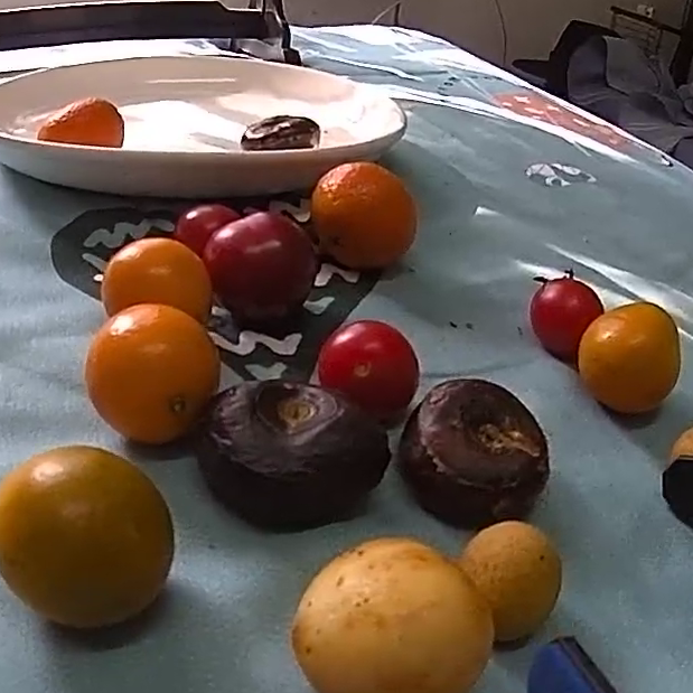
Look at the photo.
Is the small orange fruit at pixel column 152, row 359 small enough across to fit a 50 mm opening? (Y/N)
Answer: Y
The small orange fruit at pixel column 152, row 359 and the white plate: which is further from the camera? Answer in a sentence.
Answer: In terms of distance to the camera, between the small orange fruit at pixel column 152, row 359 and the white plate the larger belongs to the white plate.
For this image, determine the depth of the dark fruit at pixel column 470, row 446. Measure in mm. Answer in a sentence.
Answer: Looking through the camera, the dark fruit at pixel column 470, row 446 is about 173 mm away.
